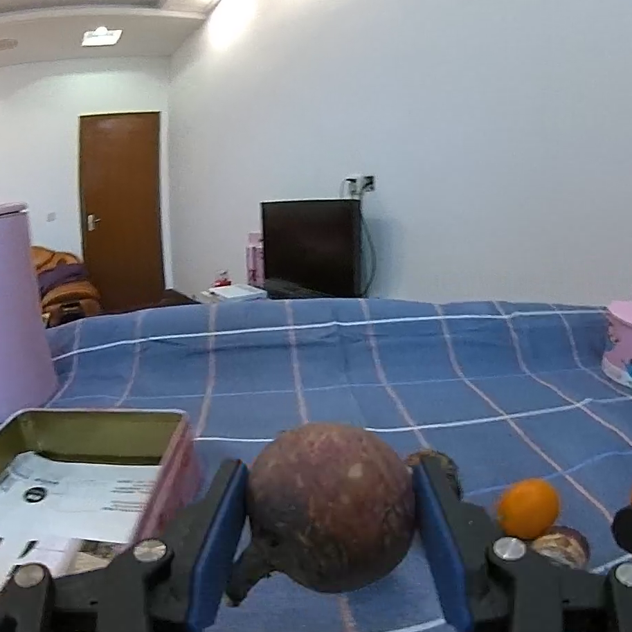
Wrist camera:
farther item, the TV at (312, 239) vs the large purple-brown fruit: the TV
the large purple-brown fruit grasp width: 4 centimetres
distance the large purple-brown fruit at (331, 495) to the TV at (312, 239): 190 centimetres
